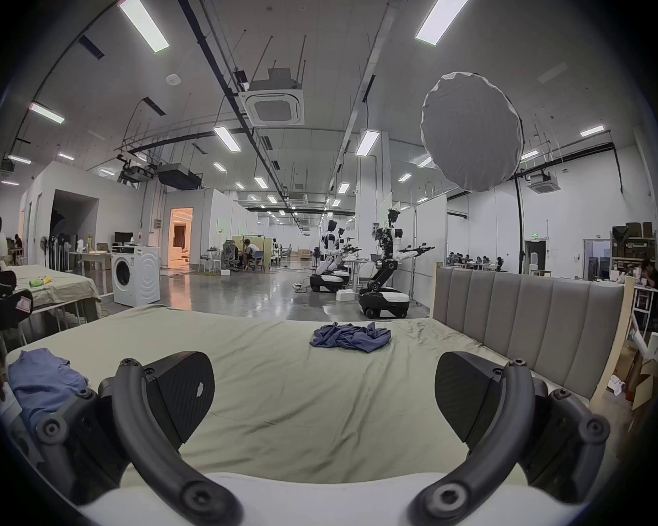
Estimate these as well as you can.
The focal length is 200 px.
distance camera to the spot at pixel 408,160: 744 centimetres.
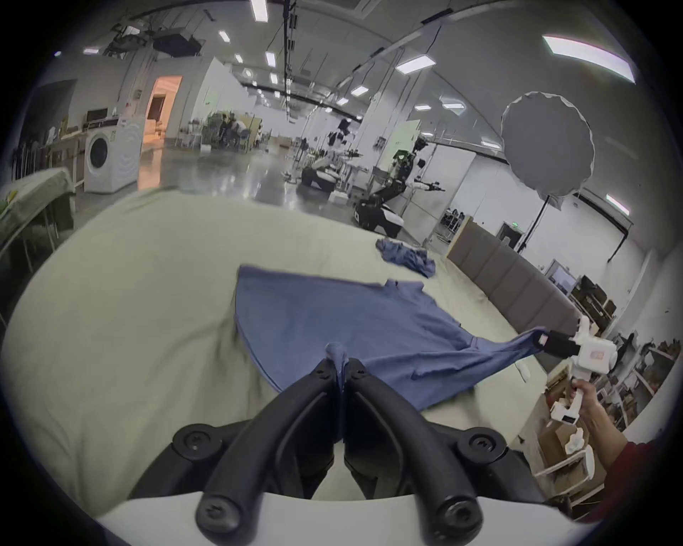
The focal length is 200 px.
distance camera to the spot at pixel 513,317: 88 centimetres.
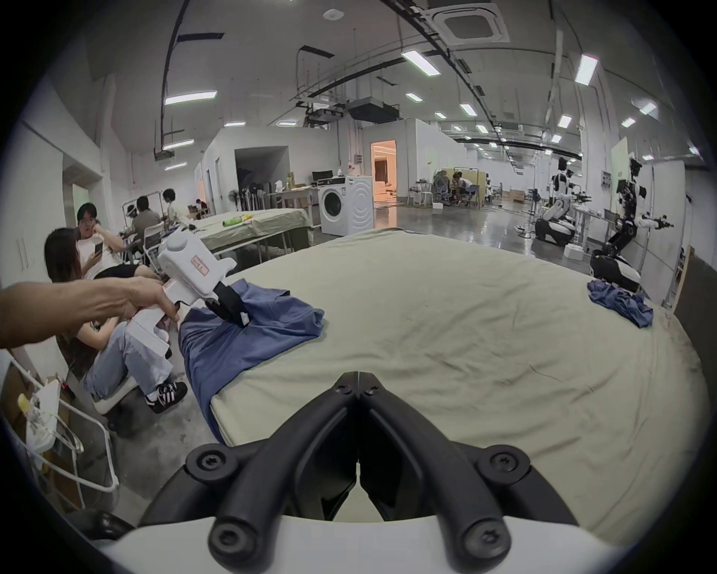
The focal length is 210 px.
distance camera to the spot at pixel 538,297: 48 centimetres.
